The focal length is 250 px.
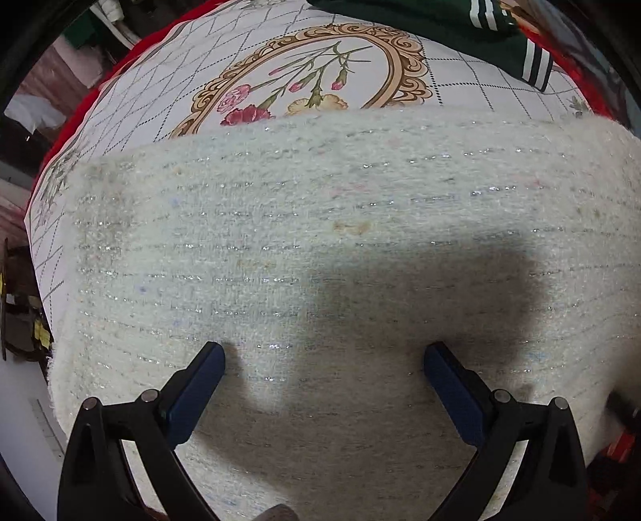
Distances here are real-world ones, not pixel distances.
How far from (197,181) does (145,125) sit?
157 mm

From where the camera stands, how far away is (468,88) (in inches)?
6.17

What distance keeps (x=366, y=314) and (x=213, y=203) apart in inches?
4.35

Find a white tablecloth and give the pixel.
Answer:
(303, 68)

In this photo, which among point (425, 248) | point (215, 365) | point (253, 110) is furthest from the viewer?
point (253, 110)

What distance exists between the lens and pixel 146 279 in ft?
0.41

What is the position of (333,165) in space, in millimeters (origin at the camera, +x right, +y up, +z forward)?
(7, 63, 138)

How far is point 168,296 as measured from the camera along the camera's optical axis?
12.3 centimetres

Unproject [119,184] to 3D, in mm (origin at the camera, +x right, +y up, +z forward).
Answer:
(-183, 77, 154)

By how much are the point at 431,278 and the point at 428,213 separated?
37 mm

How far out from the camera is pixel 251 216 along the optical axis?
0.435ft

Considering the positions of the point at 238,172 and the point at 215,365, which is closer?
the point at 215,365

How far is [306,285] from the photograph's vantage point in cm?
12.1

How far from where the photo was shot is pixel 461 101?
0.503 feet

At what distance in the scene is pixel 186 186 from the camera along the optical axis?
0.14 meters

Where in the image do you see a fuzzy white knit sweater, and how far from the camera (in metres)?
(320,241), 0.127 metres

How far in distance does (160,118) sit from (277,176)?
18.8cm

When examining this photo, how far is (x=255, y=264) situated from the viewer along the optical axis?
0.12 m
